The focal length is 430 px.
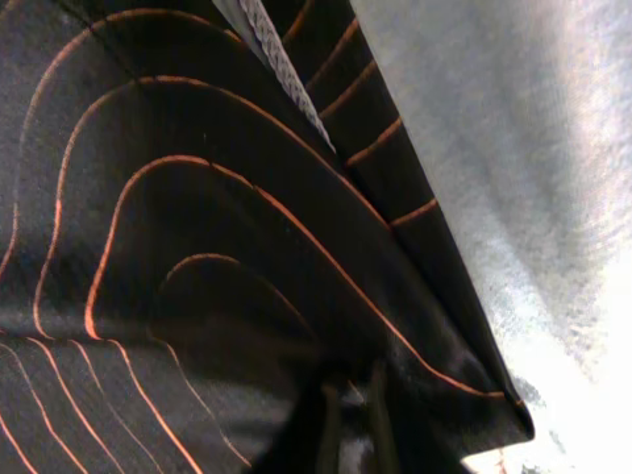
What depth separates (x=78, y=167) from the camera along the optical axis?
0.106 meters

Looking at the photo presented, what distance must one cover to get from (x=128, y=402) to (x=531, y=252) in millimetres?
112

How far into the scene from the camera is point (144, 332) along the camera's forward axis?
114 millimetres

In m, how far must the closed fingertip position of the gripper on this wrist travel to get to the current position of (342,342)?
0.011

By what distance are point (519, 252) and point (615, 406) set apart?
0.036 meters

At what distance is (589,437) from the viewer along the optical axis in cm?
8.7

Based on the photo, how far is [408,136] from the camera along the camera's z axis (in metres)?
0.080

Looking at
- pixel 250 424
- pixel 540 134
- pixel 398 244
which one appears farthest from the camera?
pixel 250 424

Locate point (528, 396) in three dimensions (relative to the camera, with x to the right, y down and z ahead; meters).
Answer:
(0.047, 0.036, 0.091)

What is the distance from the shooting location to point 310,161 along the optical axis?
8.9 cm

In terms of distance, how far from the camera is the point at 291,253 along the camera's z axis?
3.74 inches

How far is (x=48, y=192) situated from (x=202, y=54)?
2.20 inches

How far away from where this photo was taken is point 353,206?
0.089m

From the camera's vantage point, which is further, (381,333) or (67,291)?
(67,291)

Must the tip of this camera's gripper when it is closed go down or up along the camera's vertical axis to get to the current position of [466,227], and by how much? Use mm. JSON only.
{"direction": "up", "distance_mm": 36}

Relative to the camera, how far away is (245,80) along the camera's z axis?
0.087m

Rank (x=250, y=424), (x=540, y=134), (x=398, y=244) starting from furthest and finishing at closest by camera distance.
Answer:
(x=250, y=424), (x=398, y=244), (x=540, y=134)

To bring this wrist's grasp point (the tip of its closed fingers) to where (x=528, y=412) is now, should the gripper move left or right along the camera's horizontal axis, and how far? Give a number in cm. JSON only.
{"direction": "right", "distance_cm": 4.0}

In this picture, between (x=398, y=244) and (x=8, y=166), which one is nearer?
(x=398, y=244)

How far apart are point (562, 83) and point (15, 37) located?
4.44 inches

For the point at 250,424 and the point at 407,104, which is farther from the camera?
the point at 250,424

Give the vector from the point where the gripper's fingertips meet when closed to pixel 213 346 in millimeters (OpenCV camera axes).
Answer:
(-33, -8, 12)

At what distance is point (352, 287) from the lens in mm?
92

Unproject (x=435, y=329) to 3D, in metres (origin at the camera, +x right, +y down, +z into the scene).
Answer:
(0.026, 0.020, 0.089)

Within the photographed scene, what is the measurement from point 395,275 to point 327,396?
28 mm

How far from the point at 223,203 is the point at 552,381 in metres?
0.081

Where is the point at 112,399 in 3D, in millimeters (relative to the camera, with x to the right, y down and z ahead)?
(-57, 46, 125)
